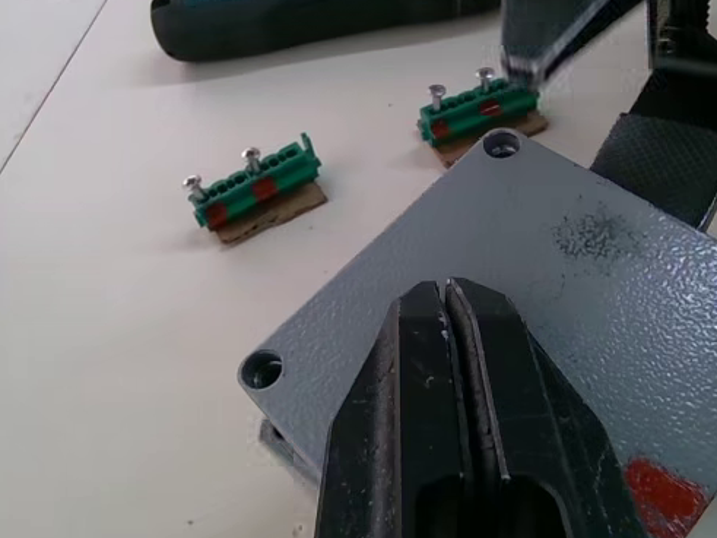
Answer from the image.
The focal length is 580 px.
Quick check: how far is the surface at (135, 281) from the surface at (689, 88)?
1) 36.5 centimeters
2) 18.3 centimeters
3) 25.9 centimeters
2
Quick check: how far is the surface at (330, 470) from the surface at (586, 357)?
1) 5.3 centimeters
2) 2.5 centimeters
1
Quick check: how far is the surface at (367, 298) from the surface at (393, 104)?
1) 3.3 centimeters
2) 9.1 centimeters
3) 5.4 centimeters
4) 15.1 centimeters
4
Along the viewing direction, how far away is the surface at (396, 22)?
1) 26.8 centimeters
2) 12.9 centimeters
3) 6.2 centimeters
4) 56.1 centimeters
1
How much distance separates the camera from the surface at (689, 88)?
1) 13.9 centimeters
2) 9.1 centimeters
1
How far from the camera would you say the surface at (135, 281) is?
1) 20.8 centimeters
2) 9.5 centimeters
1
Is it the surface at (330, 470) or the surface at (367, 298) that's farther from the camera?
1) the surface at (330, 470)
2) the surface at (367, 298)
2
